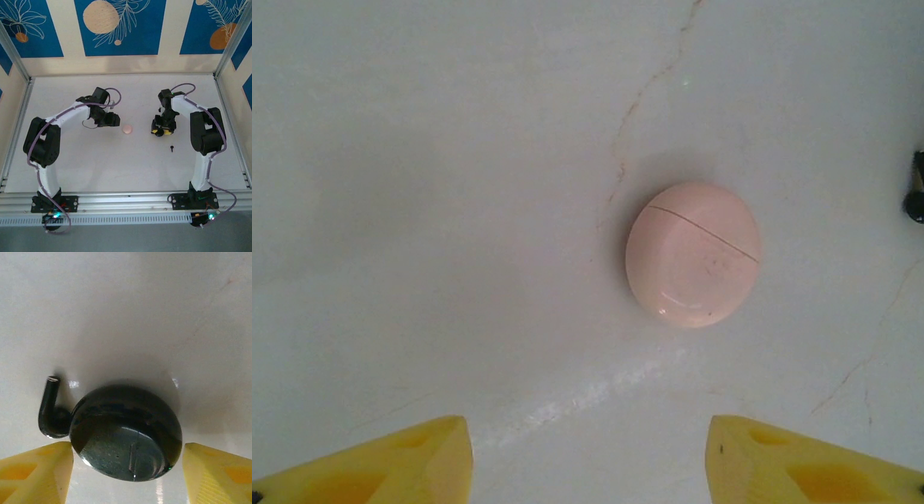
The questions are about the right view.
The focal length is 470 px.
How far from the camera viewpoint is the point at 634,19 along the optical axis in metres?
0.152

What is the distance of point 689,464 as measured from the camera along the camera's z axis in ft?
0.629

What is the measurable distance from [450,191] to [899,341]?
0.751ft

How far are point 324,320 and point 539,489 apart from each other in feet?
0.307

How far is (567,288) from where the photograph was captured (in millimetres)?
157

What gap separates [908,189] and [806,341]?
87 millimetres

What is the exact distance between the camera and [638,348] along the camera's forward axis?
17.2 cm

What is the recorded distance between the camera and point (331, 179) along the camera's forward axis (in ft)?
0.409

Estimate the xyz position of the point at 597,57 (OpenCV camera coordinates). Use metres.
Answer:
(0.003, -0.061, 0.149)

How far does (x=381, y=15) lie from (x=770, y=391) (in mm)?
199

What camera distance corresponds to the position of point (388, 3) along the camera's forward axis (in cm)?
12.4

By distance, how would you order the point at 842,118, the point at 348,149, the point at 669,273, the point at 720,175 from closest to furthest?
the point at 348,149 → the point at 669,273 → the point at 720,175 → the point at 842,118

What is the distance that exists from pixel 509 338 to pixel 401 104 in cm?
7.6

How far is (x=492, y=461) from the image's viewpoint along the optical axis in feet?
0.512

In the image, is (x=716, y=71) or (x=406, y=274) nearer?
(x=406, y=274)

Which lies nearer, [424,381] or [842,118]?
[424,381]

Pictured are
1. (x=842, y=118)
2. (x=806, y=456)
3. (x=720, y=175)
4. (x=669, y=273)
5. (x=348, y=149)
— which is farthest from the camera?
(x=842, y=118)

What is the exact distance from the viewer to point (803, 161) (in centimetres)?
19.0

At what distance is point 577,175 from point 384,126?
5.8 cm

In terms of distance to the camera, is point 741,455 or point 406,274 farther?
point 406,274

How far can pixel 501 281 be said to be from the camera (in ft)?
0.485

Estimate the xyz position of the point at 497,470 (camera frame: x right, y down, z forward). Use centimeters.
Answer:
(-3.1, 7.5, 15.7)

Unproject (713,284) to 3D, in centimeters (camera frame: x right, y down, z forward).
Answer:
(4.2, 1.1, 15.6)
